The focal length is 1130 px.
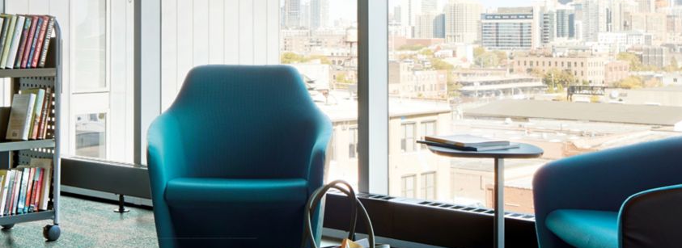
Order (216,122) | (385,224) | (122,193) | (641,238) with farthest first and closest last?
(122,193)
(385,224)
(216,122)
(641,238)

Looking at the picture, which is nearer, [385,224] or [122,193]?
[385,224]

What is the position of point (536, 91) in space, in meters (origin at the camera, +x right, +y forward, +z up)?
(0.79, 4.82, 0.13)

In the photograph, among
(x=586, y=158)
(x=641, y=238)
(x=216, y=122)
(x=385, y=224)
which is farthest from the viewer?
(x=385, y=224)

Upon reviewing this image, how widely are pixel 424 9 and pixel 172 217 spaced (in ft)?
6.79

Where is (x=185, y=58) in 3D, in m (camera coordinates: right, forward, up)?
(-0.90, 6.50, 0.38)

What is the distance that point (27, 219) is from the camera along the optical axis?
4938 mm

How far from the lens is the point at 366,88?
518 cm

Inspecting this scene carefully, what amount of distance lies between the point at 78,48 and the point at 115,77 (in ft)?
1.32

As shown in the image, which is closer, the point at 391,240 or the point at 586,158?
the point at 586,158

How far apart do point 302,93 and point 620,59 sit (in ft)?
4.41

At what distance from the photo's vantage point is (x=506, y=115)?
4.93 meters

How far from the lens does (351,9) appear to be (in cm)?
531

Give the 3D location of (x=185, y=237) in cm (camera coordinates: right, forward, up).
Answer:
(-48, 347, -35)

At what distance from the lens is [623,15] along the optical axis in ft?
15.0

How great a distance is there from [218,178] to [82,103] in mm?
3201

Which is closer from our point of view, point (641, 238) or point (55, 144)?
point (641, 238)

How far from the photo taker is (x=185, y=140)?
12.8 ft

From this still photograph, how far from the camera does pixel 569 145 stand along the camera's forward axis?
4.70 meters

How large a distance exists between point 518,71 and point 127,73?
2595 mm

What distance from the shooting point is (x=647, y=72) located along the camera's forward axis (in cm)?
452

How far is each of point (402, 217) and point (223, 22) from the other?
2.06m

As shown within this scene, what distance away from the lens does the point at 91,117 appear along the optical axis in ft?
22.1
